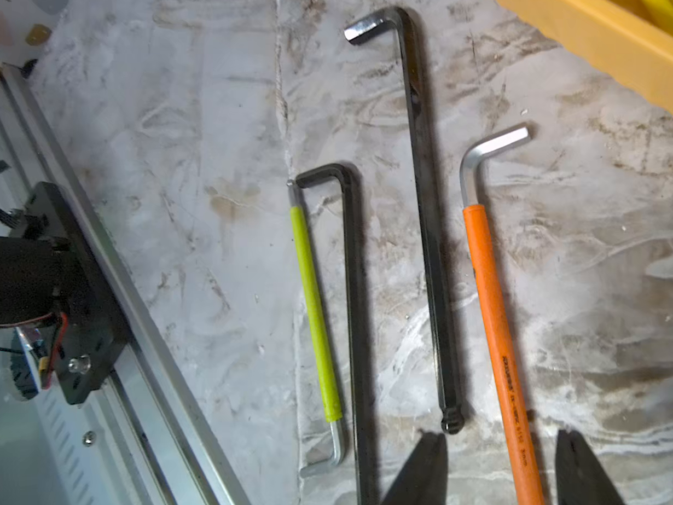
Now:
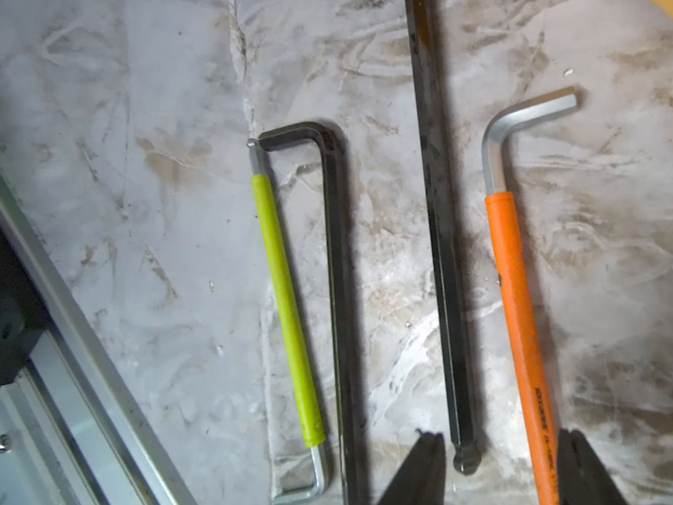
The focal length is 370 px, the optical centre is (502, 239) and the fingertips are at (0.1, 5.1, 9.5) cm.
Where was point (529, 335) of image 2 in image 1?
[498, 317]
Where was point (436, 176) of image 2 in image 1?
[426, 197]
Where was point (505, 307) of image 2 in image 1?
[480, 295]
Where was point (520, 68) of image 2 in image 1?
[489, 112]
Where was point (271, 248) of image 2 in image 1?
[303, 263]
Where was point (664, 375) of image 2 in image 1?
[606, 342]
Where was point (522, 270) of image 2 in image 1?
[492, 264]
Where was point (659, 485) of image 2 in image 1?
[607, 436]
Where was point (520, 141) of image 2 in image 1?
[489, 166]
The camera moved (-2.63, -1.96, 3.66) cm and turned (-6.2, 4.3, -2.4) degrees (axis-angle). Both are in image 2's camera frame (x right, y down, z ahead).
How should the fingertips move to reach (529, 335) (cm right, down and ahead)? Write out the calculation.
In image 1: (498, 317)
Lens distortion: small
With the camera's turn undone = (498, 317) rotated by (6.2, -4.3, 2.4) degrees = (468, 275)
Shift in x = 468 - 529 = -61 px
Pixels from centre = 468 - 502 = -34 px
Depth = (focal length * move right - pixels from centre * move ahead) / shift = (370 * (-2.63) - (-34) * 3.66) / (-61) = (-973.1 - (-124.44)) / (-61) = -848.66 / (-61) = 13.9 cm
Right of the camera ≈ 1.0 cm
Down from the camera ≈ 3.4 cm
Offset = (right, down, depth) - fingertips = (1.0, 3.4, 13.9) - (0.1, 5.1, 9.5) = (0.9, -1.7, 4.4) cm
Would the fingertips close on that exact spot? no
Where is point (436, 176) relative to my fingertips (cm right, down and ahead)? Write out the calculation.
In image 1: (426, 197)
Lens distortion: small
With the camera's turn undone = (426, 197) rotated by (6.2, -4.3, 2.4) degrees = (398, 151)
Shift in x = 398 - 436 = -38 px
Pixels from centre = 398 - 502 = -104 px
Depth = (focal length * move right - pixels from centre * move ahead) / shift = (370 * (-2.63) - (-104) * 3.66) / (-38) = (-973.1 - (-380.64)) / (-38) = -592.46 / (-38) = 15.6 cm
Right of the camera ≈ -2.8 cm
Down from the camera ≈ -2.5 cm
Offset = (right, down, depth) - fingertips = (-2.8, -2.5, 15.6) - (0.1, 5.1, 9.5) = (-2.9, -7.6, 6.1) cm
Would the fingertips close on that exact spot? no
